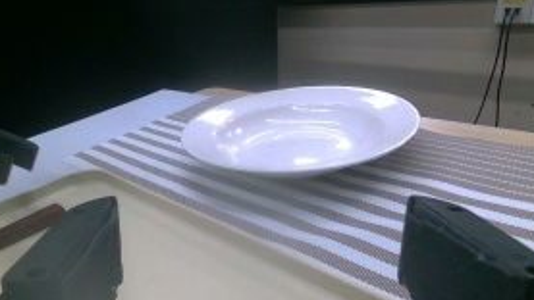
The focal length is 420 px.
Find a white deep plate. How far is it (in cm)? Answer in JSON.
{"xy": [301, 131], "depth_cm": 43.0}
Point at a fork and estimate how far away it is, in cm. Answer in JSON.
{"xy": [35, 222], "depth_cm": 33.6}
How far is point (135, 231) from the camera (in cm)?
31.2
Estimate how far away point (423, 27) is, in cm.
133.2
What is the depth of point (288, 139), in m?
0.42
